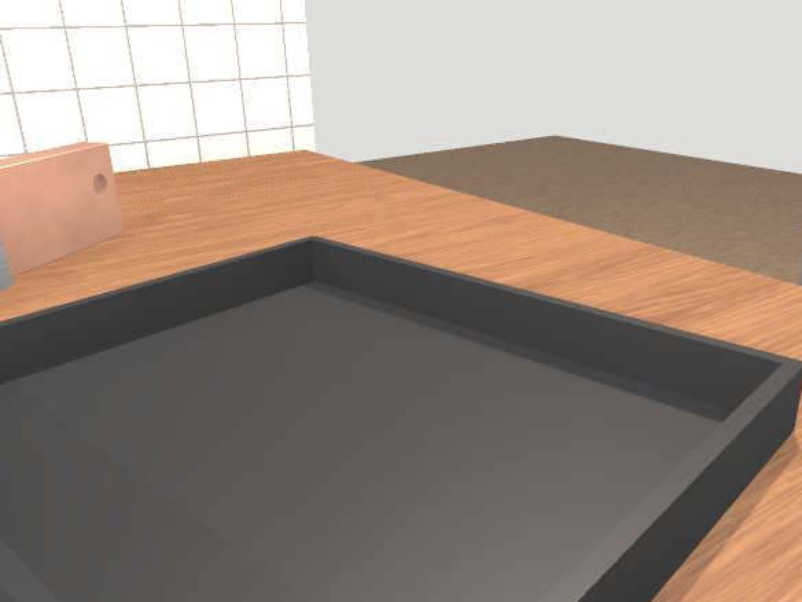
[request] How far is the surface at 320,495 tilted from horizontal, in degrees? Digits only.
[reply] 0
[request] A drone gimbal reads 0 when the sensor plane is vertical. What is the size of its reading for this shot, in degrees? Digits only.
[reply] 20
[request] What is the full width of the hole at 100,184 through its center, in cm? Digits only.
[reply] 1.3
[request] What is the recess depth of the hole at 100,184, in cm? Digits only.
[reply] 0.5
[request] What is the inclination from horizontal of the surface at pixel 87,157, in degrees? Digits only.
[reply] 90
